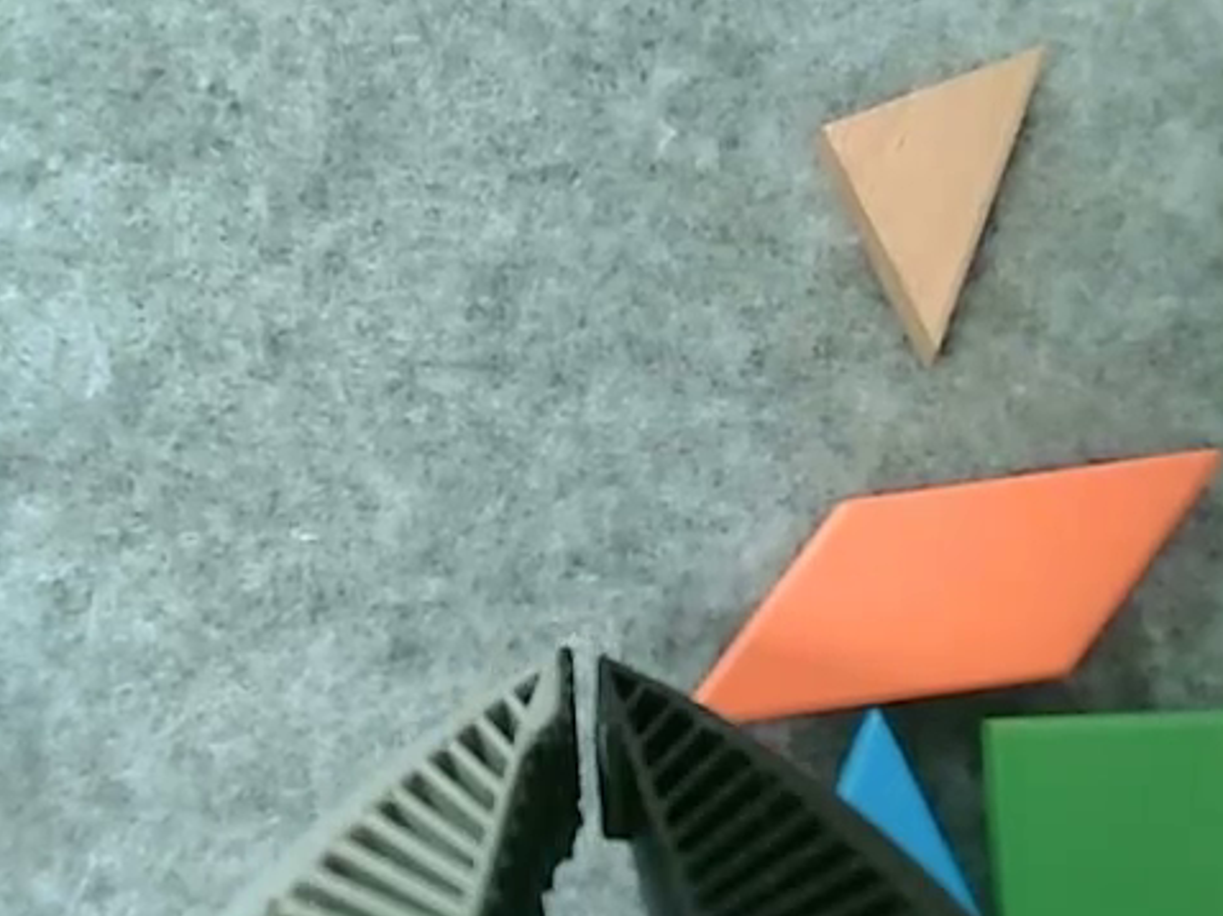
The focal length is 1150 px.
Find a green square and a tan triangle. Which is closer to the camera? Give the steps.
Green square: pixel (1152, 858), depth ≈ 13.4 cm
Tan triangle: pixel (930, 177), depth ≈ 15.8 cm
Compare the depths: 13.4 < 15.8
Closer: green square
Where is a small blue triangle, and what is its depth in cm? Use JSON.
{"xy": [896, 804], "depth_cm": 13.4}
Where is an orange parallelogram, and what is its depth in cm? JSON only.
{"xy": [965, 587], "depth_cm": 13.7}
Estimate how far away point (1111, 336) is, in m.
0.15
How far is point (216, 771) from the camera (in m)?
0.15
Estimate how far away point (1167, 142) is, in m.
0.16
